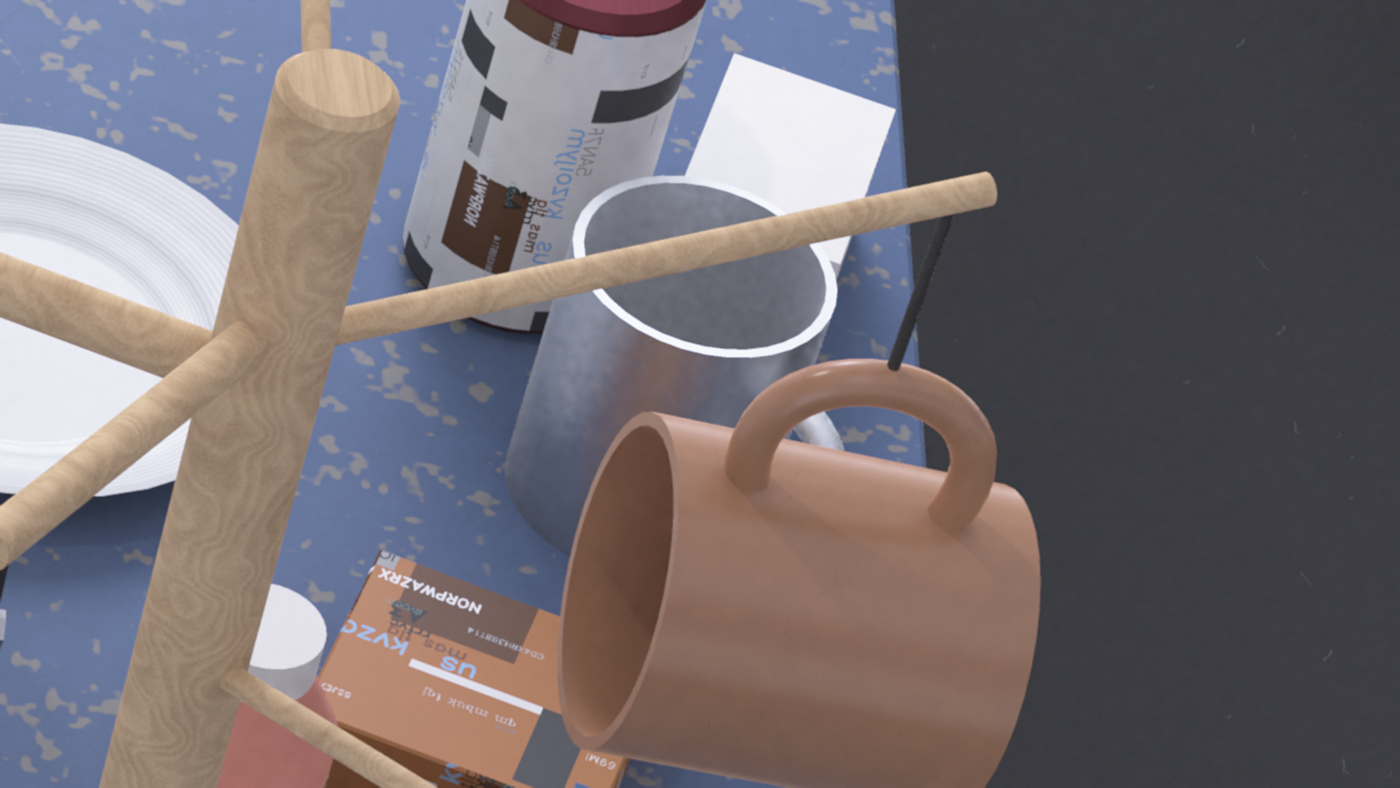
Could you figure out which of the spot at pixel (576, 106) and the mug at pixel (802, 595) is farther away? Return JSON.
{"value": "spot at pixel (576, 106)"}
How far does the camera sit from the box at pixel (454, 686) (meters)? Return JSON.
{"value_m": 1.50}
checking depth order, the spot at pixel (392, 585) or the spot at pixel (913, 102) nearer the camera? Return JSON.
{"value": "spot at pixel (392, 585)"}
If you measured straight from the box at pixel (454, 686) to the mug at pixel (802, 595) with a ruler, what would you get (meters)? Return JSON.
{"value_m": 0.33}
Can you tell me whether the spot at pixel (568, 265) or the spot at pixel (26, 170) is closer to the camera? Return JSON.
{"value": "spot at pixel (568, 265)"}
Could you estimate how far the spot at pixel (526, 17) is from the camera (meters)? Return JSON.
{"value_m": 1.58}
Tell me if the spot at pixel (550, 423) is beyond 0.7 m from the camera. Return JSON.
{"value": true}
